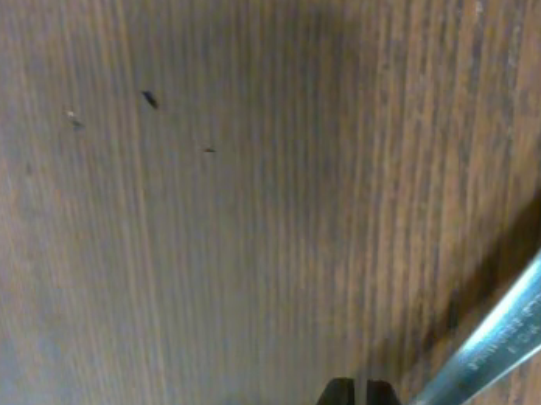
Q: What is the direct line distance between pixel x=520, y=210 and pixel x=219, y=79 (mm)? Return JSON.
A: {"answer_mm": 64}
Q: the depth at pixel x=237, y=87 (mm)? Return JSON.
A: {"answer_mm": 104}
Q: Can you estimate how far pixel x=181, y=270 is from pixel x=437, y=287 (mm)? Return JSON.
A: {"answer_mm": 65}
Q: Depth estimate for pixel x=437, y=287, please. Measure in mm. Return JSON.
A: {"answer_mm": 92}
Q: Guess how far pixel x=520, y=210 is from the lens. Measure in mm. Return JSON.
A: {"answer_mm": 79}
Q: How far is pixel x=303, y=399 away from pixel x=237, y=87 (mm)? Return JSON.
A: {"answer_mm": 73}
